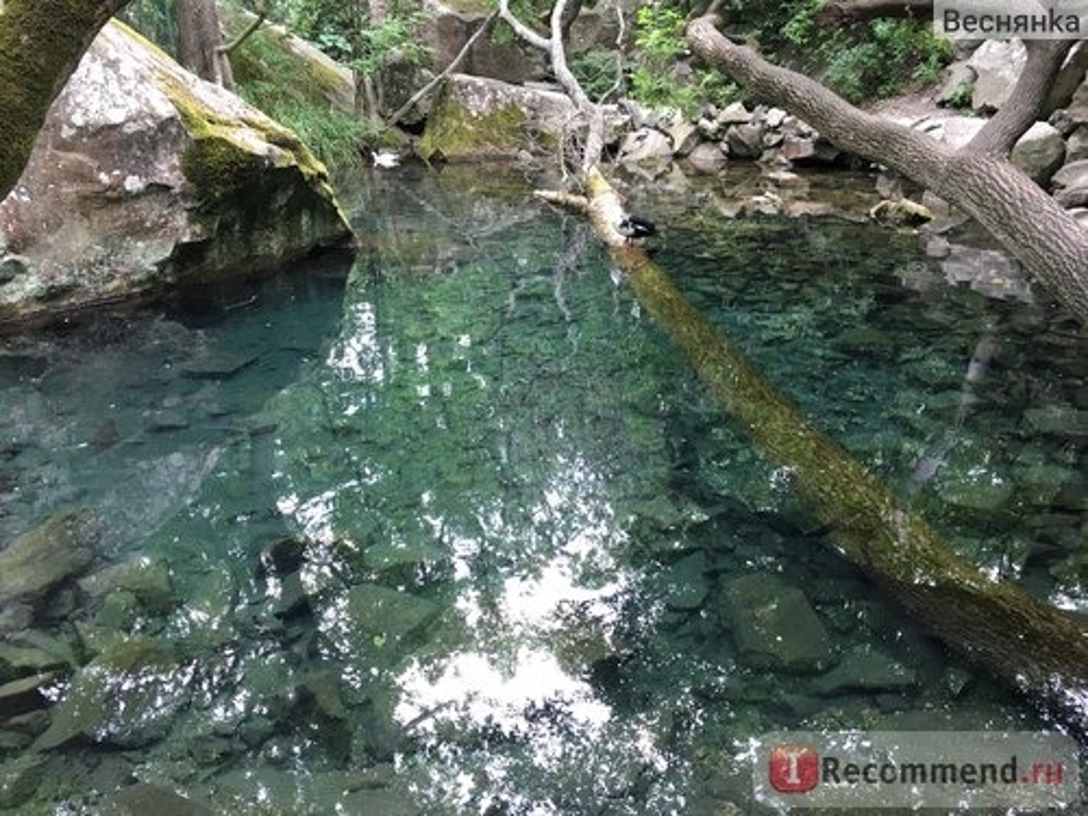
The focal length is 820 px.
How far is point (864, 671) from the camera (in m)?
2.553
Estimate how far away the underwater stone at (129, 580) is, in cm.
305.7
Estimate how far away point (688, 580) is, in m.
3.078
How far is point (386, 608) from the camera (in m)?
2.910
